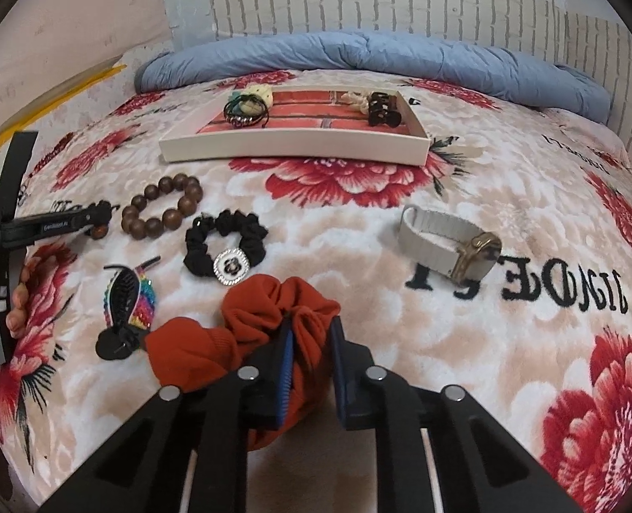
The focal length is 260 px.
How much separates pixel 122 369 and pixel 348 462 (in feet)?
0.458

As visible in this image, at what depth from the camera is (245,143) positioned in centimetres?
26.5

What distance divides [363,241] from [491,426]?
6.06 inches

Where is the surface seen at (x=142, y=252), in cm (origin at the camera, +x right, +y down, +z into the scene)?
(-15.2, -0.4, 19.2)

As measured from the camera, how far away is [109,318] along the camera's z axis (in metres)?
0.123

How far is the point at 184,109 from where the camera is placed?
0.489m

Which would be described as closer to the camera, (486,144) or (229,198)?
(229,198)

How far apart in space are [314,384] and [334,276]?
77mm

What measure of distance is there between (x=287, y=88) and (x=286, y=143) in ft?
0.800

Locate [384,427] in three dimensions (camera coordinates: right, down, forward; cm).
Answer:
(1.8, 4.5, 5.6)

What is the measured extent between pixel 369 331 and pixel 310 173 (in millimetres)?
174

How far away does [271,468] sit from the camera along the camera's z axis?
3.50 inches

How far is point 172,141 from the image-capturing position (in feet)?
0.876

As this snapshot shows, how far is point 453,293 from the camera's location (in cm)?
15.4

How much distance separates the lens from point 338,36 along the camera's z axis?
63.4cm

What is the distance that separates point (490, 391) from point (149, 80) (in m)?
1.368

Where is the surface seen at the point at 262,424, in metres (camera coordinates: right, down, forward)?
(-0.016, 0.050, 0.065)

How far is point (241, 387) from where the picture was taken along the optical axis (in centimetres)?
7.0

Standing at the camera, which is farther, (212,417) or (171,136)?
(171,136)

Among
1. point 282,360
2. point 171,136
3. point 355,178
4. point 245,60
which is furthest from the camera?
point 245,60

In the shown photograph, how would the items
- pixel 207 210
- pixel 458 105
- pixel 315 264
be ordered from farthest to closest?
pixel 458 105, pixel 207 210, pixel 315 264

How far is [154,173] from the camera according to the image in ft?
0.937

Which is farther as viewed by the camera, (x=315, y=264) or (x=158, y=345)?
(x=315, y=264)
